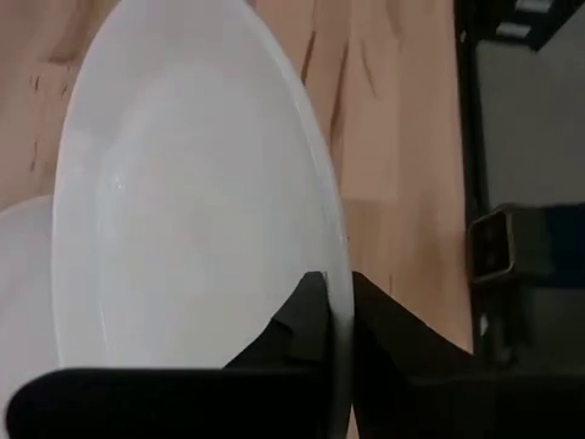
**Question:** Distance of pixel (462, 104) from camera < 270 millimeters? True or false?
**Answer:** false

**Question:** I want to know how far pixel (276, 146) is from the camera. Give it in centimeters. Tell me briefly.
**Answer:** The camera is separated from pixel (276, 146) by 12.4 centimeters.

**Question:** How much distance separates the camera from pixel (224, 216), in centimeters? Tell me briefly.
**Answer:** The camera is separated from pixel (224, 216) by 14.8 centimeters.

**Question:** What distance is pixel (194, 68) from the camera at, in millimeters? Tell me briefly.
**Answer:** Pixel (194, 68) is at a depth of 149 millimeters.

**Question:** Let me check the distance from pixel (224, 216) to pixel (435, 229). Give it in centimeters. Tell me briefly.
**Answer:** The actual distance between pixel (224, 216) and pixel (435, 229) is close to 22.2 centimeters.

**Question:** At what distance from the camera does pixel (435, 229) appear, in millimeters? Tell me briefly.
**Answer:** The depth of pixel (435, 229) is 320 millimeters.

